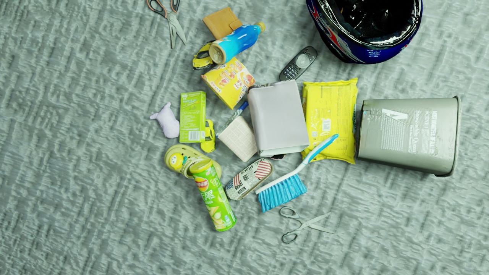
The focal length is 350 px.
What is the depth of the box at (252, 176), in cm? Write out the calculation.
Edges: (227, 196), (271, 163)
Real size across the line of sight: about 16.4 cm
Size in the image = sqrt((271 - 227)^2 + (196 - 163)^2) = 55 px
Depth = focal length * real size / size in the image = 350 * 16.4 / 55 = 104.4 cm
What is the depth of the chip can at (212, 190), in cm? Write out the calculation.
Edges: (199, 161), (228, 229)
Real size across the line of sight: about 21.9 cm
Size in the image = sqrt((228 - 199)^2 + (229 - 161)^2) = 74 px
Depth = focal length * real size / size in the image = 350 * 21.9 / 74 = 103.6 cm
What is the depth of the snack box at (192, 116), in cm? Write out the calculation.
Edges: (192, 91), (192, 142)
Real size across the line of sight: about 15.7 cm
Size in the image = 142 - 91 = 51 px
Depth = focal length * real size / size in the image = 350 * 15.7 / 51 = 107.7 cm
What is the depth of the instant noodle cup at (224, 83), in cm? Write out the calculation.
Edges: (201, 74), (233, 108)
Real size across the line of sight: about 13.6 cm
Size in the image = sqrt((233 - 201)^2 + (108 - 74)^2) = 47 px
Depth = focal length * real size / size in the image = 350 * 13.6 / 47 = 101.3 cm
